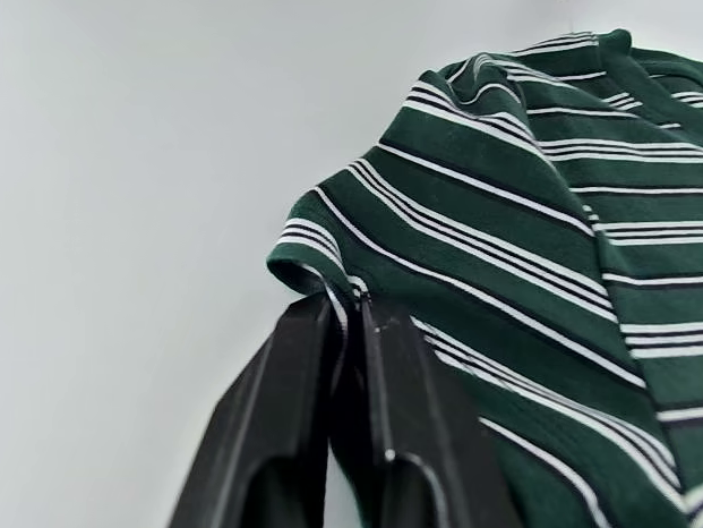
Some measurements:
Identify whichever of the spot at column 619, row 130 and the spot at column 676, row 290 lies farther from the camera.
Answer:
the spot at column 619, row 130
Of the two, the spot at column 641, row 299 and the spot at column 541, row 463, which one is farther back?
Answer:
the spot at column 641, row 299
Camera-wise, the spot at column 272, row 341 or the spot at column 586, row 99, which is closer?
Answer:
the spot at column 272, row 341
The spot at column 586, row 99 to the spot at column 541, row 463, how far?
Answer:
15.8 cm
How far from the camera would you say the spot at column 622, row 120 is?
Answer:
15.2 cm
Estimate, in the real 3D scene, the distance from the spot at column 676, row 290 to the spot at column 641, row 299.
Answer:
1.3 cm
